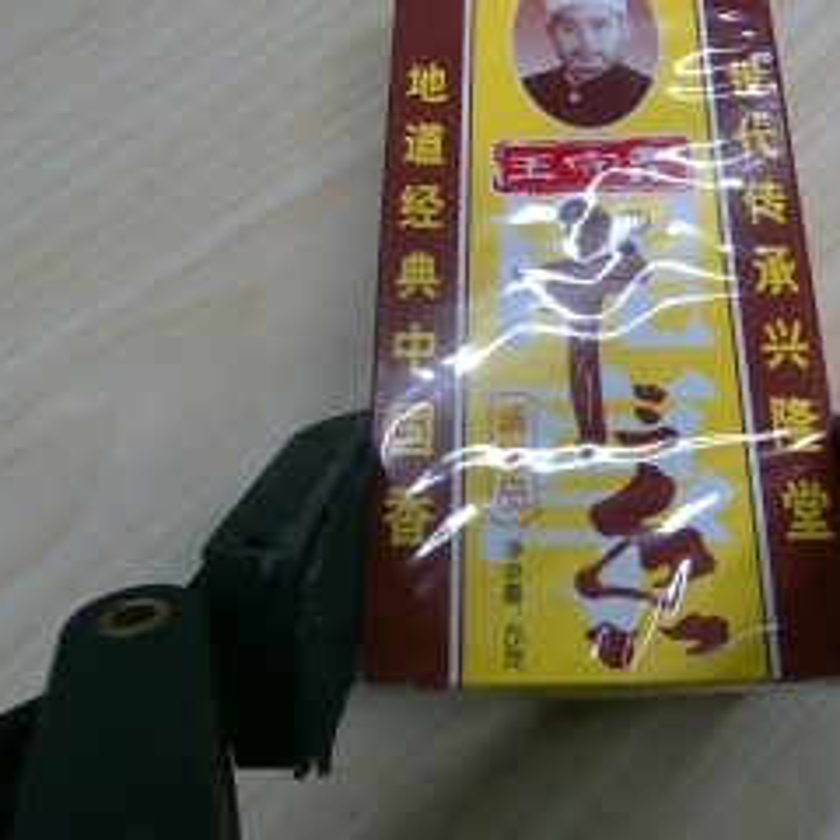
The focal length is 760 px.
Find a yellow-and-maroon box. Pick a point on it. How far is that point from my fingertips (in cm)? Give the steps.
Where the fingertips would meet: pixel (597, 471), depth ≈ 11.4 cm
Yellow-and-maroon box: pixel (607, 330), depth ≈ 8.8 cm
Ahead = object depth − fingertip depth = 8.8 − 11.4 = -2.6 cm
Right of the fingertips ≈ -0.1 cm
Down from the fingertips ≈ -1.8 cm
Distance = √(ahead² + right² + down²) = √((-2.6)² + (-0.1)² + (-1.8)²) = 3.2 cm
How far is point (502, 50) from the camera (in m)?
0.102
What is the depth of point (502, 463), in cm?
8.3
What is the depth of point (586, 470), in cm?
8.2
